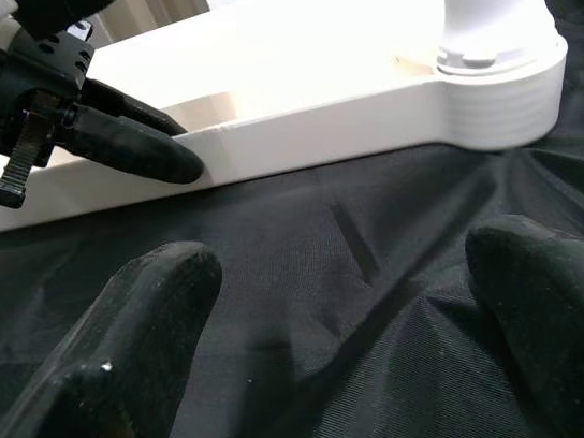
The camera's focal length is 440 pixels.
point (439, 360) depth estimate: 10 centimetres
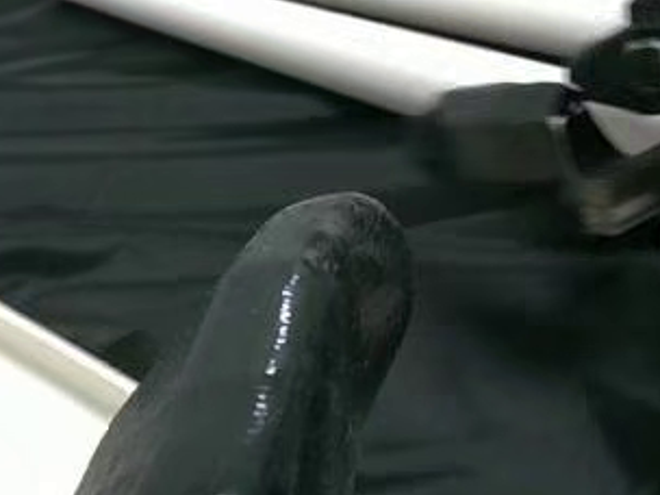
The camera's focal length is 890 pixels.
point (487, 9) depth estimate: 31 centimetres
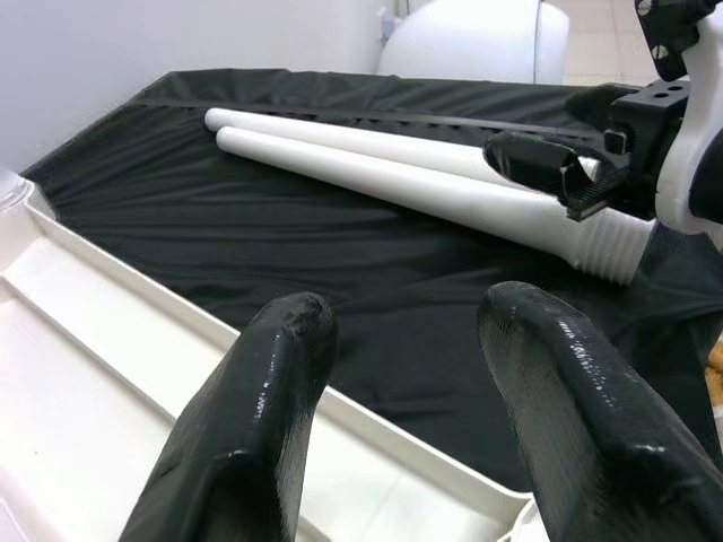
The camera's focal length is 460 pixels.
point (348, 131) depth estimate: 43 centimetres
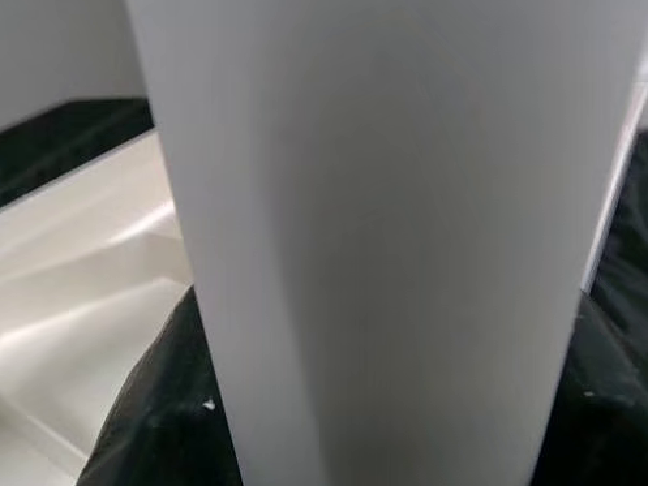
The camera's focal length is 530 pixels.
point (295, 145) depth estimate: 5 centimetres
